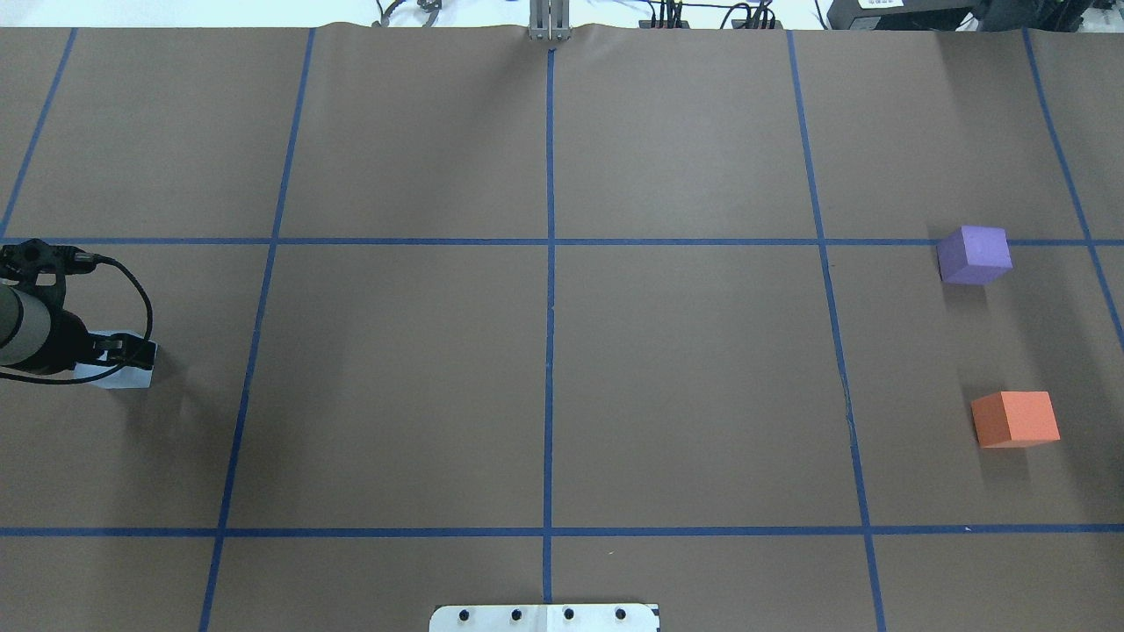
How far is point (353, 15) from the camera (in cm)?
119.3
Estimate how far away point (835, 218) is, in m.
0.926
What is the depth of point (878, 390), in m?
0.826
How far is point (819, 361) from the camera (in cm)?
84.2
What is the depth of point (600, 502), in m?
0.771
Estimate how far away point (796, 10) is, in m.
1.204
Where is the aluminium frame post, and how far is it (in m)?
(549, 20), 0.987 m
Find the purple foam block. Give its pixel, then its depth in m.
(966, 255), 0.838 m
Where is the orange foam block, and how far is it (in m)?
(1001, 420), 0.764 m
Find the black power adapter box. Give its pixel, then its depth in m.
(844, 15), 1.142 m
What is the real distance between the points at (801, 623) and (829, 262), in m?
0.484
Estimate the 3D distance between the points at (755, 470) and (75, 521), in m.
0.847
